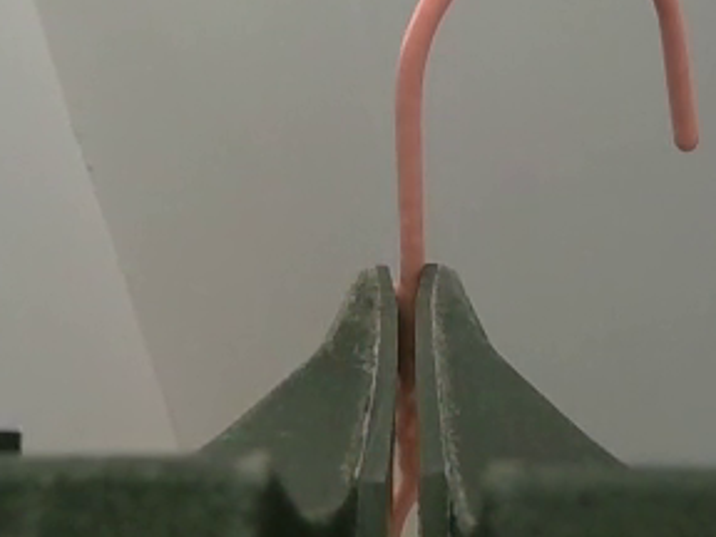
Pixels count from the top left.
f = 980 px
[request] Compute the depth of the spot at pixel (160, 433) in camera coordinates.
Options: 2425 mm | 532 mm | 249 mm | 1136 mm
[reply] 1136 mm
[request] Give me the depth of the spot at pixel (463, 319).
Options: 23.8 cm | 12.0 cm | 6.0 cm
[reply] 12.0 cm
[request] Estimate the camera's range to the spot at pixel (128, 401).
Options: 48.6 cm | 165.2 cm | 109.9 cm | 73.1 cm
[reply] 109.9 cm
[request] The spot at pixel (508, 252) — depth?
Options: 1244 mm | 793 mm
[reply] 793 mm
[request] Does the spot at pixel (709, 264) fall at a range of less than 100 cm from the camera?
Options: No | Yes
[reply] Yes
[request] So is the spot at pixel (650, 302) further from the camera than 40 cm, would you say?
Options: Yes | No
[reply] Yes
